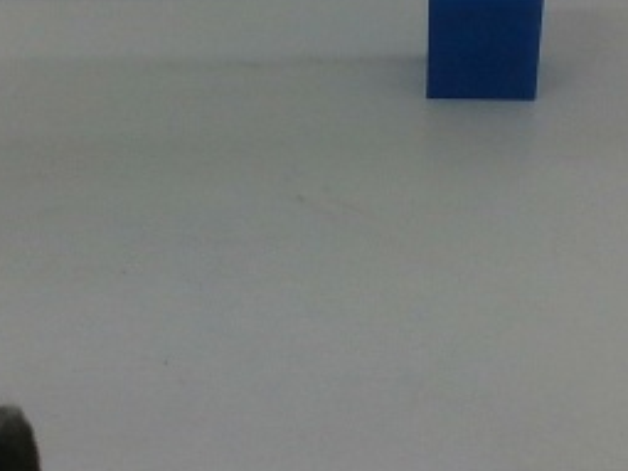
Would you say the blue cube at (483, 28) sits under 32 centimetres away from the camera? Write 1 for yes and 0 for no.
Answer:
0
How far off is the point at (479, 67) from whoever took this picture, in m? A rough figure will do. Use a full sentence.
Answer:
The camera sees the point at (479, 67) at a depth of 0.51 metres.
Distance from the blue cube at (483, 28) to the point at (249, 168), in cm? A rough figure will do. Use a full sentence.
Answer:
In the real scene, the point at (249, 168) and the blue cube at (483, 28) are separated by 12 centimetres, point to point.
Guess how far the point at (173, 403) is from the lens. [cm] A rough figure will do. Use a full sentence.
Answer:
The distance from the camera to the point at (173, 403) is 35 centimetres.
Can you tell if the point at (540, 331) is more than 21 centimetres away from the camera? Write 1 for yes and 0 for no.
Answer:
1
